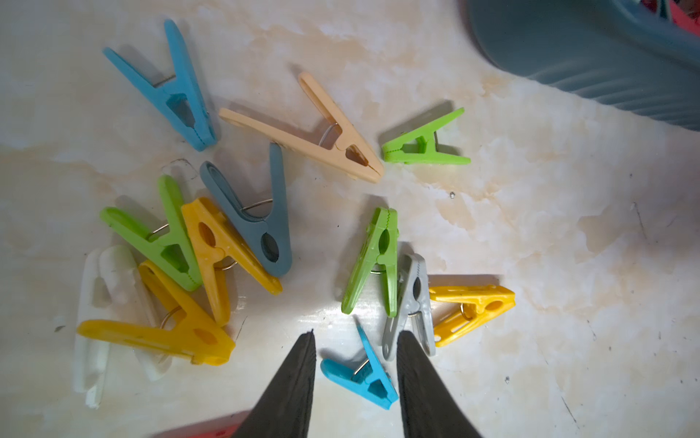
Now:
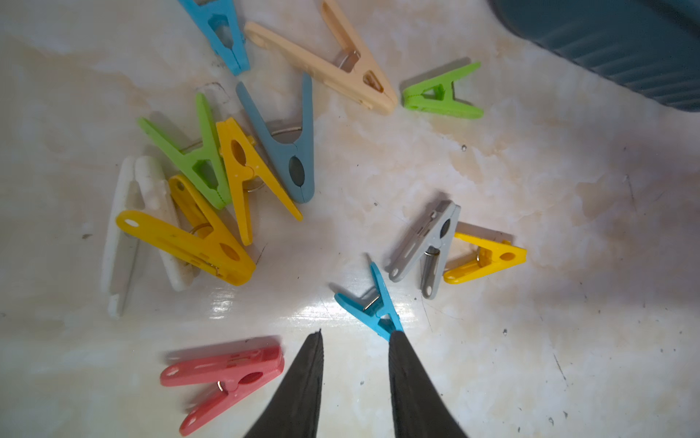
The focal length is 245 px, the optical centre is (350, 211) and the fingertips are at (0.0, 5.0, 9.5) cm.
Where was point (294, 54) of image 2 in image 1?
[272, 137]
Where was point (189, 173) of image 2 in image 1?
[158, 260]
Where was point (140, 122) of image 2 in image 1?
[102, 215]
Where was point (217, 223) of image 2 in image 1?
[191, 306]
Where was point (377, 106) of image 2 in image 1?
[363, 178]
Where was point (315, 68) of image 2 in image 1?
[295, 147]
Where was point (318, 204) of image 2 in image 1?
[298, 271]
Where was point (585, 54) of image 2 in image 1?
[580, 88]
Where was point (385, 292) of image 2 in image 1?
[373, 356]
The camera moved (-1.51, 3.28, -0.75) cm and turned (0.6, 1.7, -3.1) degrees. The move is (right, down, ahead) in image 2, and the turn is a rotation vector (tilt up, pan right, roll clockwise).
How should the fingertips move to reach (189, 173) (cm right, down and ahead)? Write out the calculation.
Match in image 1: (158, 260)
Lens distortion: small
With the camera's turn undone = (158, 260) rotated by (-0.6, -1.7, 3.1) degrees = (143, 253)
Disparity in y = 253 - 173 = 80 px
Pixels from centre = 253 - 211 = 42 px
Depth = (focal length × move down - pixels from centre × move ahead) / disparity = (245 × 3.28 - 42 × (-0.75)) / 80 = (803.6 - (-31.5)) / 80 = 835.1 / 80 = 10.4 cm
Right of the camera = (x - centre x) × depth / focal length = (189 - 350) × 10.4 / 245 = -6.8 cm
Down from the camera = (y - centre y) × depth / focal length = (173 - 211) × 10.4 / 245 = -1.6 cm
From the fingertips = (right, down, depth) - fingertips = (-6.8, -1.6, 10.4) - (0.0, 5.0, 9.5) = (-6.8, -6.6, 0.9) cm
Between the fingers? no
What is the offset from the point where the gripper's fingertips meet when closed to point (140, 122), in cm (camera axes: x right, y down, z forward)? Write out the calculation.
Match in image 1: (102, 215)
Lens distortion: small
With the camera's turn undone = (102, 215) rotated by (-0.6, -1.7, 3.1) degrees = (87, 204)
Disparity in y = 204 - 122 = 82 px
Pixels from centre = 204 - 211 = -7 px
Depth = (focal length × move down - pixels from centre × move ahead) / disparity = (245 × 3.28 - (-7) × (-0.75)) / 82 = (803.6 - 5.25) / 82 = 798.35 / 82 = 9.7 cm
Right of the camera ≈ -8.4 cm
Down from the camera ≈ -3.3 cm
From the fingertips = (right, down, depth) - fingertips = (-8.4, -3.3, 9.7) - (0.0, 5.0, 9.5) = (-8.4, -8.3, 0.2) cm
Between the fingers? no
